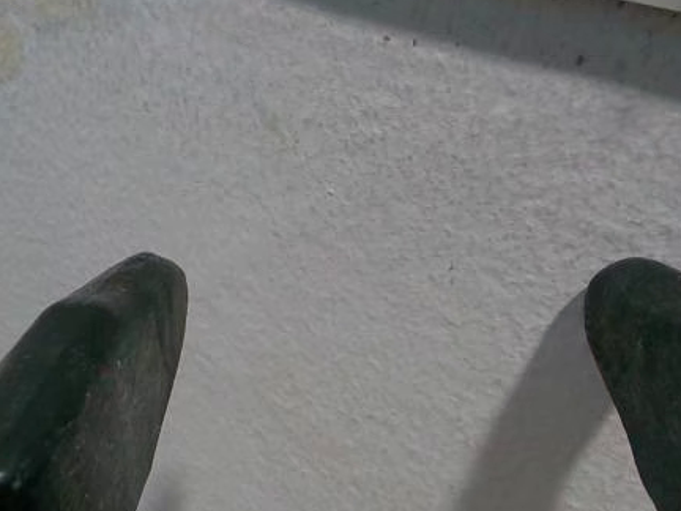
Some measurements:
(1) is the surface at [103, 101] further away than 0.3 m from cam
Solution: No.
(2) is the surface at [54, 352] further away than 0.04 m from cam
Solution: Yes.
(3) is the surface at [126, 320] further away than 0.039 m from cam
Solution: Yes.
